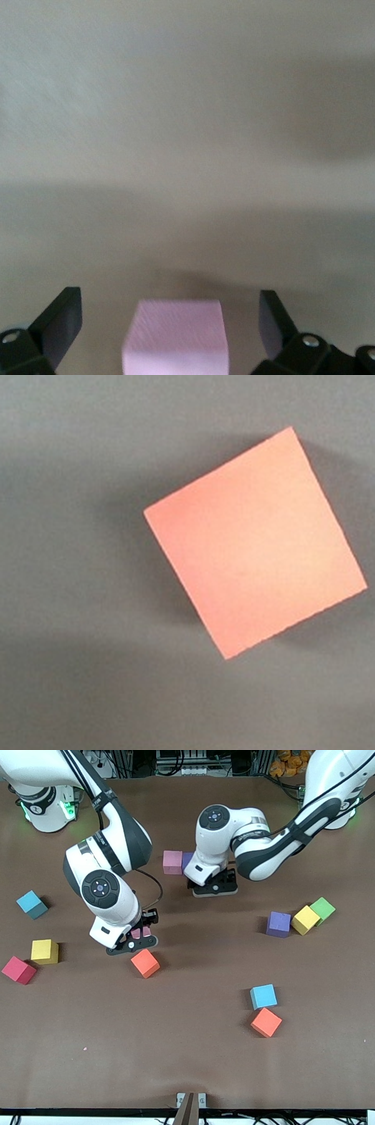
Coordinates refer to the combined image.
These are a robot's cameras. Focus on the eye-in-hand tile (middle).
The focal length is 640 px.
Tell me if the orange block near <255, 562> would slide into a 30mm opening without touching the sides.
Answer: no
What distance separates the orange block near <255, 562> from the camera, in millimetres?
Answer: 227mm
